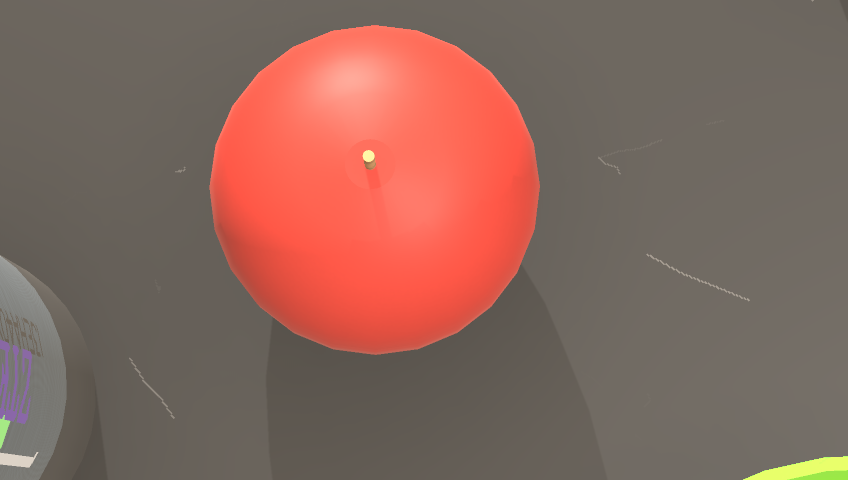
the point at <69, 475> distance from viewpoint: 49.5 cm
the point at <259, 217> distance from viewpoint: 44.7 cm
the point at <776, 103> distance to camera: 51.2 cm
the point at <259, 217> to the point at <558, 319> dist: 9.4 cm
estimated depth of the point at <558, 319>: 50.5 cm
